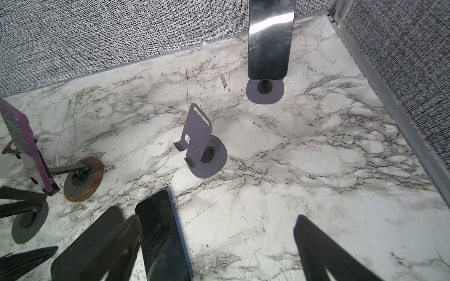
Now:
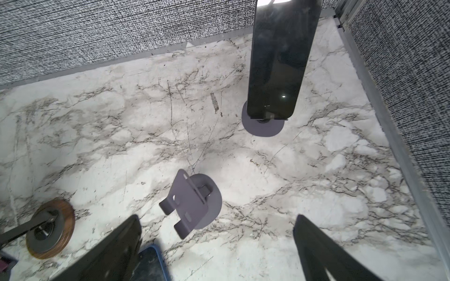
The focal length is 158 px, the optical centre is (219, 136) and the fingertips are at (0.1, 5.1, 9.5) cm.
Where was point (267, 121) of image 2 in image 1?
[268, 92]
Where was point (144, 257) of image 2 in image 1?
[157, 199]
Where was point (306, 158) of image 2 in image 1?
[304, 119]
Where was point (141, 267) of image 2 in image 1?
[154, 206]
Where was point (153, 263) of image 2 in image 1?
[164, 203]
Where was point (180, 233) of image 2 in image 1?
[189, 164]
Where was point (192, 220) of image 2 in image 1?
[199, 150]
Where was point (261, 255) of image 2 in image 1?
[262, 199]
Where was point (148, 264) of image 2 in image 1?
[159, 204]
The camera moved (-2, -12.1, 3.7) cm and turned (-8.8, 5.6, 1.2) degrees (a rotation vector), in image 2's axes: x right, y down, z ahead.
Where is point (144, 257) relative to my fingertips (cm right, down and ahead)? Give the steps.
In image 1: (157, 199)
Lens distortion: small
Corrected for the turn = (157, 199) rotated by (8.8, -5.6, -1.2) degrees = (143, 176)
Parallax in y = 176 − 257 = -81 px
Pixels from centre = 176 − 136 = 40 px
Depth = (focal length × move down − pixels from centre × move ahead) / parallax = (158 × (-12.1) − 40 × 3.7) / (-81) = (-1911.8 − 148) / (-81) = -2059.8 / (-81) = 25.4 cm
Right of the camera ≈ -12.0 cm
Down from the camera ≈ 18.3 cm
Offset = (right, down, depth) − fingertips = (-12.0, 18.3, 25.4) − (0.1, 5.1, 9.5) = (-12.1, 13.2, 15.9) cm
Is that point where the fingertips would close? no
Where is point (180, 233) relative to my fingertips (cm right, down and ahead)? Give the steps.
In image 1: (189, 164)
Lens distortion: small
Corrected for the turn = (189, 164) rotated by (8.8, -5.6, -1.2) degrees = (174, 141)
Parallax in y = 141 − 233 = -92 px
Pixels from centre = 141 − 136 = 5 px
Depth = (focal length × move down − pixels from centre × move ahead) / parallax = (158 × (-12.1) − 5 × 3.7) / (-92) = (-1911.8 − 18.5) / (-92) = -1930.3 / (-92) = 21.0 cm
Right of the camera ≈ -5.2 cm
Down from the camera ≈ 12.1 cm
Offset = (right, down, depth) − fingertips = (-5.2, 12.1, 21.0) − (0.1, 5.1, 9.5) = (-5.3, 7.0, 11.5) cm
Is that point where the fingertips would close? no
